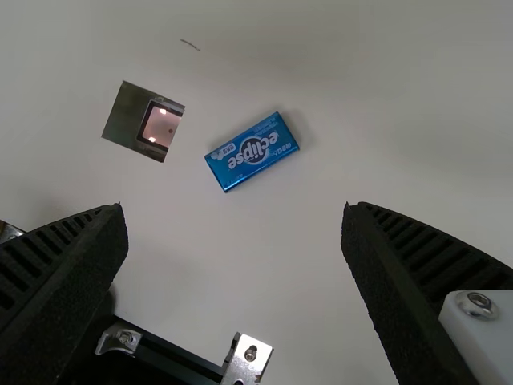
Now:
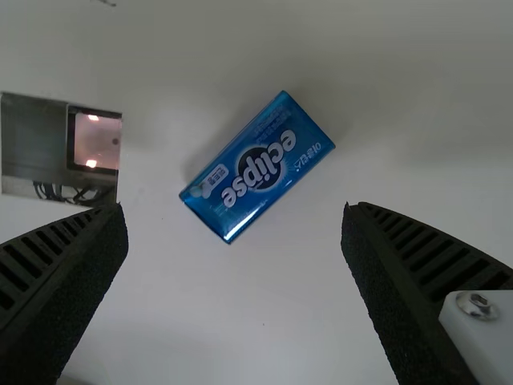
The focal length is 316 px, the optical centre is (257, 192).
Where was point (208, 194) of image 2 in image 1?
[220, 158]
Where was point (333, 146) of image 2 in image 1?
[298, 147]
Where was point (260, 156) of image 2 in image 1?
[255, 143]
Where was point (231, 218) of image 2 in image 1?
[230, 176]
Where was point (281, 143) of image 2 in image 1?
[269, 138]
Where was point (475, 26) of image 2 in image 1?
[395, 103]
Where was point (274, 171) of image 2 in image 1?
[261, 153]
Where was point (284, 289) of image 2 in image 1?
[252, 239]
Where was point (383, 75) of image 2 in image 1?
[338, 118]
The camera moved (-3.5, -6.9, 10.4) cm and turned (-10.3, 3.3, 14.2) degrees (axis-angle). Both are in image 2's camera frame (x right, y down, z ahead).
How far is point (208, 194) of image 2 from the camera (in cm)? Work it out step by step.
Same point in image 1: (220, 158)
Lens distortion: small
Without the rotation = (220, 158) rotated by (10.3, -3.3, -14.2) degrees = (185, 112)
Disparity in y = 112 − 194 = -82 px
Pixels from centre = 112 − 192 = -80 px
Depth = (focal length × move down − pixels from centre × move ahead) ÷ disparity = (316 × (-6.9) − (-80) × 10.4) ÷ (-82) = (-2180.4 − (-832)) ÷ (-82) = -1348.4 ÷ (-82) = 16.4 cm
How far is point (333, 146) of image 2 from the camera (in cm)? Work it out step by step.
Same point in image 1: (298, 147)
Lens distortion: small
Without the rotation = (298, 147) rotated by (10.3, -3.3, -14.2) degrees = (261, 81)
Disparity in x = 261 − 333 = -72 px
Pixels from centre = 261 − 257 = 4 px
Depth = (focal length × move right − pixels from centre × move ahead) ÷ disparity = (316 × (-3.5) − 4 × 10.4) ÷ (-72) = (-1106 − 41.6) ÷ (-72) = -1147.6 ÷ (-72) = 15.9 cm
